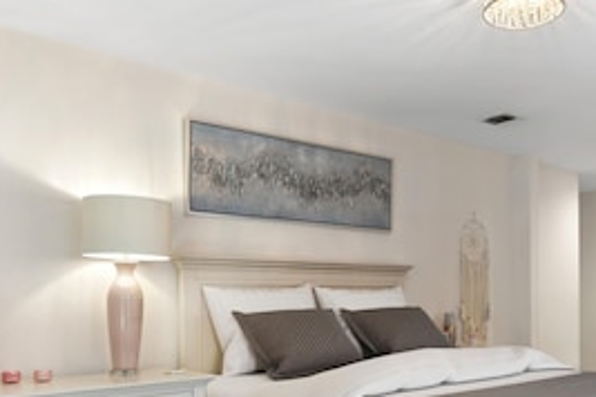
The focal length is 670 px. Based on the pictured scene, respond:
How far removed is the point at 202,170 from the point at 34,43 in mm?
905

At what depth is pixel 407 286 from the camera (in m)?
4.37

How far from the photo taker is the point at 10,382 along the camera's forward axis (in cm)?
262

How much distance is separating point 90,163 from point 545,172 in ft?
12.3

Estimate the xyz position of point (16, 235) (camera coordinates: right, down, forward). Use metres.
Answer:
(-1.13, 0.17, 2.94)

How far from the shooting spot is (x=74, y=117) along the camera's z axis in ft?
10.4

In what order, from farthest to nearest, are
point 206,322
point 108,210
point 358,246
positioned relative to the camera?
point 358,246 > point 206,322 > point 108,210

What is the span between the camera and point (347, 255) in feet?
13.3

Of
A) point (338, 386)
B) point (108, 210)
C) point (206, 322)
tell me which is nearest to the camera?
point (338, 386)

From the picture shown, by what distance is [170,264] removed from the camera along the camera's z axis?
3354mm

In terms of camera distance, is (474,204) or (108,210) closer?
(108,210)

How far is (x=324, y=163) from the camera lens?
13.1 feet

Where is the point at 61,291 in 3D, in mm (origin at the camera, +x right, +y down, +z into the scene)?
(-991, 410, 3009)

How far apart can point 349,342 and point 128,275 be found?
1065 millimetres

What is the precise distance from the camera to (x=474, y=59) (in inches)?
126

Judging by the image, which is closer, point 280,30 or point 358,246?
point 280,30

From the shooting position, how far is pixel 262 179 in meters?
3.73

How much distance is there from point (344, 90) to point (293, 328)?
1345mm

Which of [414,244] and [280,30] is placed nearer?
[280,30]

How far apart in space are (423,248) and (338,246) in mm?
748

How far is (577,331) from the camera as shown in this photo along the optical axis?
581 cm

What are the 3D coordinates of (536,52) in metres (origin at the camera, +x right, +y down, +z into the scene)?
(1.11, -0.67, 3.07)

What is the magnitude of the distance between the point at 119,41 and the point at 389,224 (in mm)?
1949
